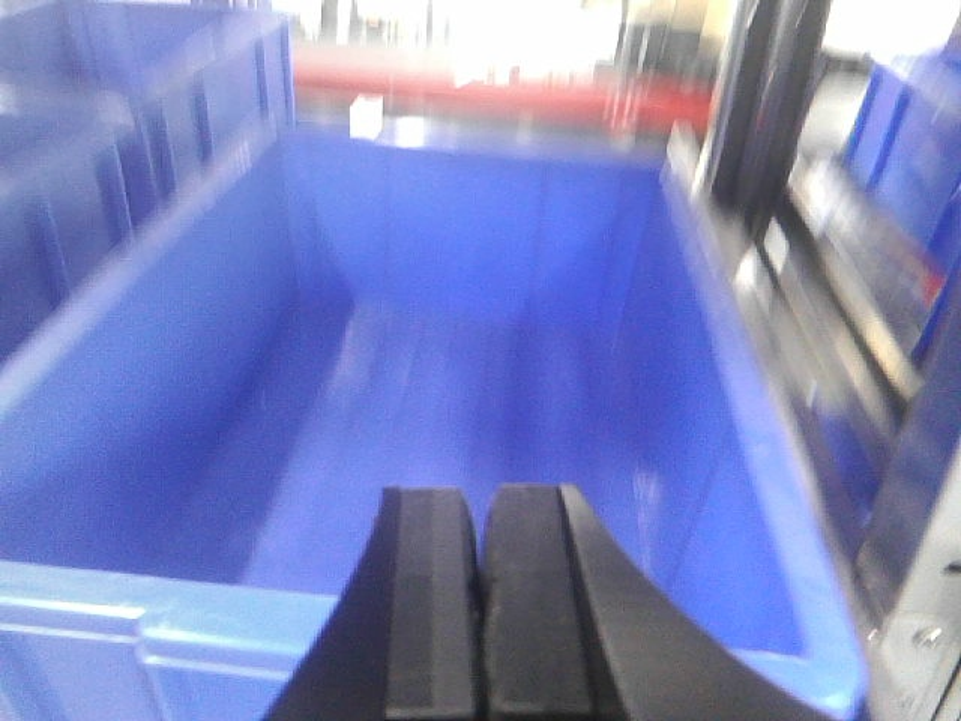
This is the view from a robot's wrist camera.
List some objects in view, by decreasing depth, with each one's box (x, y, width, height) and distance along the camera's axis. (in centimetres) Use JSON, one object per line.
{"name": "blue plastic bin", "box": [845, 54, 116, 219], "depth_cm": 93.2}
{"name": "blue plastic bin", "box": [0, 0, 293, 225], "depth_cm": 76.7}
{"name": "blue plastic bin", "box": [0, 84, 135, 281], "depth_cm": 56.8}
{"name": "blue plastic bin", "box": [0, 129, 865, 592], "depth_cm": 51.8}

